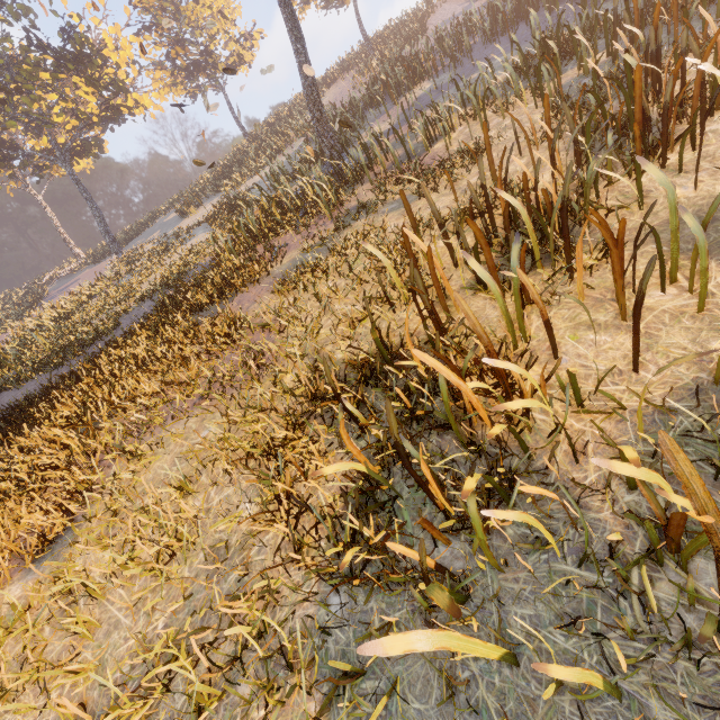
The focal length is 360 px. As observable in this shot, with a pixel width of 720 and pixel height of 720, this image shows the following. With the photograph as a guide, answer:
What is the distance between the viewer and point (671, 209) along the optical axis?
9.07 ft

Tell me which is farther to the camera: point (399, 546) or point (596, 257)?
point (596, 257)

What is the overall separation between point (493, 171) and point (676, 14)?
4.47 meters

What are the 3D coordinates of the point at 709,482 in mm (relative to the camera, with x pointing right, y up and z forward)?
(1961, -685, 2021)

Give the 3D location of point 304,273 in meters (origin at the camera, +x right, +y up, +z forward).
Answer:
(-1.18, 1.82, 7.61)

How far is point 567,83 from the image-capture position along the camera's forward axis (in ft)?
27.0

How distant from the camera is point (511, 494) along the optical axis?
8.24 feet

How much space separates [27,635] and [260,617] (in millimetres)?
3138

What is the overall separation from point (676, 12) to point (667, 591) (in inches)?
370

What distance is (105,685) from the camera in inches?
111

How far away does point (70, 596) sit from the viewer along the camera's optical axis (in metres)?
3.93

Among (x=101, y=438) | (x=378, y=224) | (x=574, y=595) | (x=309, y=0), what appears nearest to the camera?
(x=574, y=595)

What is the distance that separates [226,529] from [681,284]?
188 inches

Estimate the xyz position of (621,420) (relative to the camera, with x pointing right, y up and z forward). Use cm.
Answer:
(181, -42, 248)

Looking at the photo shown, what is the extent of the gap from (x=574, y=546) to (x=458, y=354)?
1973 millimetres

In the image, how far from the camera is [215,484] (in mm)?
4047

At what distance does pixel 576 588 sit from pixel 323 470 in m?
1.60

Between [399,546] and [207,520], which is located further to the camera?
[207,520]

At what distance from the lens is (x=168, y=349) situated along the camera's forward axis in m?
7.87

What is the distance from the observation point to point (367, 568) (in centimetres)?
269

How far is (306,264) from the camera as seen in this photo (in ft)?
24.9

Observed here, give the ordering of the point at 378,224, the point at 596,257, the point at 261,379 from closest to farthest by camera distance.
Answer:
the point at 596,257 < the point at 261,379 < the point at 378,224

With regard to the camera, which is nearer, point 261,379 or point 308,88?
point 261,379
